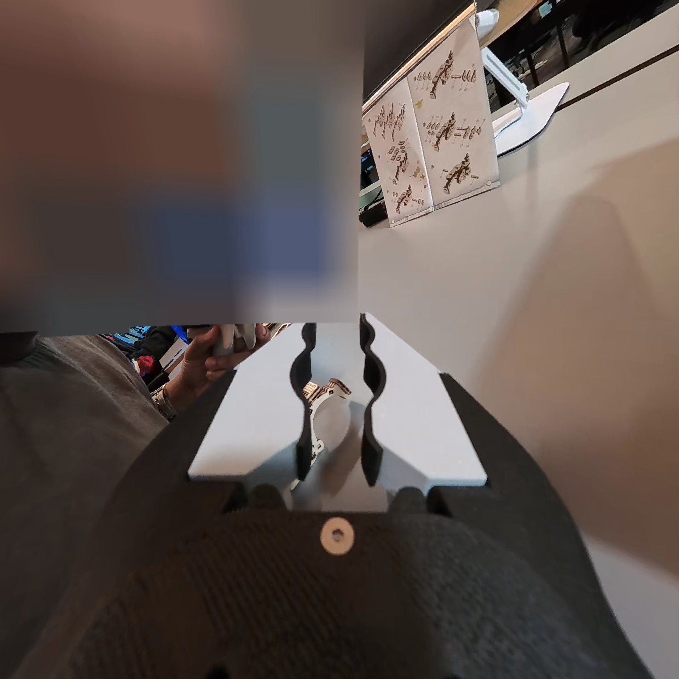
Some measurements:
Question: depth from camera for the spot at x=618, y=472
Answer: The distance from the camera to the spot at x=618, y=472 is 111 mm.

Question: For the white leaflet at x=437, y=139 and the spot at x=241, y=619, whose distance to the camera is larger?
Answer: Ranking the white leaflet at x=437, y=139 and the spot at x=241, y=619 by depth, the farther comes out as the white leaflet at x=437, y=139.

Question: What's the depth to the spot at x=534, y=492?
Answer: The spot at x=534, y=492 is at a depth of 60 mm.

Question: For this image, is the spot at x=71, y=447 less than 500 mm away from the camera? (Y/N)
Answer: Y.

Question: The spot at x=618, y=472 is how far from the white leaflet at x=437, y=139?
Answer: Measured in 3D, the distance from the white leaflet at x=437, y=139 to the spot at x=618, y=472 is 397 mm.

